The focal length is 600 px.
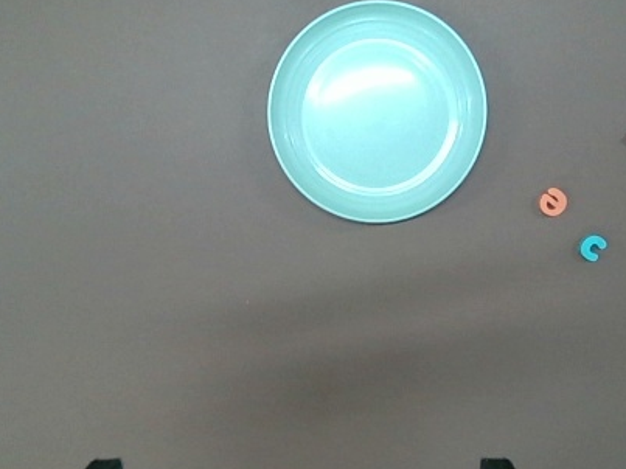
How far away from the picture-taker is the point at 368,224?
0.58m

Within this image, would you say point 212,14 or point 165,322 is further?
point 165,322

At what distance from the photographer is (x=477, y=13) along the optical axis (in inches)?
21.59

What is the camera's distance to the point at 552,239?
1.868 feet

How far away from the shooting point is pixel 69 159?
59.3 cm

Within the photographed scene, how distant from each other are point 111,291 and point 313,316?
0.20 metres

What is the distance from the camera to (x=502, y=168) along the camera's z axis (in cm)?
56.5

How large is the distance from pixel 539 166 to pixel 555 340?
0.565ft

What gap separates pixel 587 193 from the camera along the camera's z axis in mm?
562

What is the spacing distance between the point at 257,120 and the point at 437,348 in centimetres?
28.3

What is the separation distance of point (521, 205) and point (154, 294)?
36.8cm

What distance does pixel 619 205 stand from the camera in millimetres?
560

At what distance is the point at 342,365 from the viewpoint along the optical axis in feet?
1.97

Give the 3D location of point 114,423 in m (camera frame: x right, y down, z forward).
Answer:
(-0.204, 0.195, 0.625)

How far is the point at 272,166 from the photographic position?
0.58 meters

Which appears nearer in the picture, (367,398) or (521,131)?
(521,131)

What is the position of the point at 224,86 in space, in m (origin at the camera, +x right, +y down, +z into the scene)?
(-0.083, -0.139, 0.573)

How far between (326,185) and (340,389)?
0.20 meters

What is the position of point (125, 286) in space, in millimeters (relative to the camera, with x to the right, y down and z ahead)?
(-186, 52, 605)

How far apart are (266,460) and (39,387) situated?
245 mm

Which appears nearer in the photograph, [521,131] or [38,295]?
[521,131]
